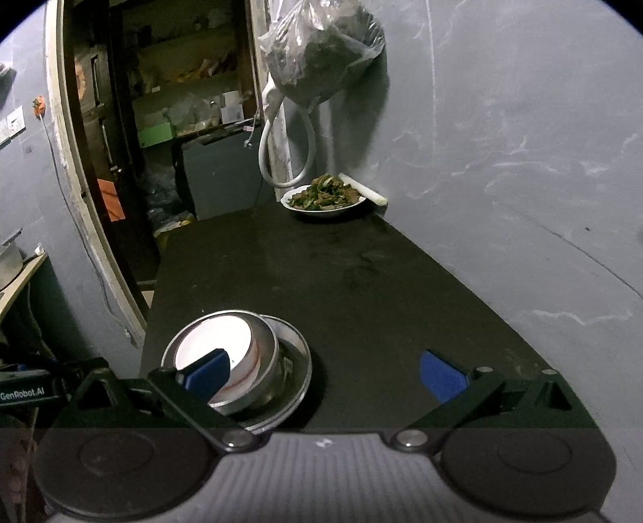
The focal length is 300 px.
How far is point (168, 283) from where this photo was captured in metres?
0.506

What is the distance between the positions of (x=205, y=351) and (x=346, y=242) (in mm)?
368

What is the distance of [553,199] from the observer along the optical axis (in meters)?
0.245

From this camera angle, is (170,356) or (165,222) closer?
(170,356)

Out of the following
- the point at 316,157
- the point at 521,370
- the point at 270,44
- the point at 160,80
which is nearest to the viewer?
the point at 521,370

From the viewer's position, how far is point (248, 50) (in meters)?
1.589

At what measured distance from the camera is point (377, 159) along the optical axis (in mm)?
603

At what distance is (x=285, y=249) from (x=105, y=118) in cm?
156.5

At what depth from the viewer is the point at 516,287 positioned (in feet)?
1.099

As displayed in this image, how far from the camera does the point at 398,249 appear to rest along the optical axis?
534 mm

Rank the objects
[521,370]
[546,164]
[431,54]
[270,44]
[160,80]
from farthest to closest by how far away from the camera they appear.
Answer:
[160,80], [270,44], [431,54], [521,370], [546,164]

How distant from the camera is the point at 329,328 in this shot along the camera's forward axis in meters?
0.385

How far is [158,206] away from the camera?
1.651 meters

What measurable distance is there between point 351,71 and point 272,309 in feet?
1.511

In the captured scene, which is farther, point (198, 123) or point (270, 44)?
point (198, 123)

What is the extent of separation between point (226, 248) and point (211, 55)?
1899 millimetres

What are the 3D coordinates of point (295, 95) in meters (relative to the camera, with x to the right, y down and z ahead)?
(-0.066, -0.403, 0.565)

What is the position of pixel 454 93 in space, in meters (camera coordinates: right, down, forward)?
(0.178, -0.258, 0.329)

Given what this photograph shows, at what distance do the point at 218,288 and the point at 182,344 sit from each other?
7.90 inches

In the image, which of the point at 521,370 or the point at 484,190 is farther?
the point at 484,190

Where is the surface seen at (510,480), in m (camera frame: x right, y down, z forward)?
(0.033, 0.036, 0.036)

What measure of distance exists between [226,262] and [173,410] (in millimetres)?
508

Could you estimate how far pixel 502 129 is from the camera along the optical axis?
0.279m
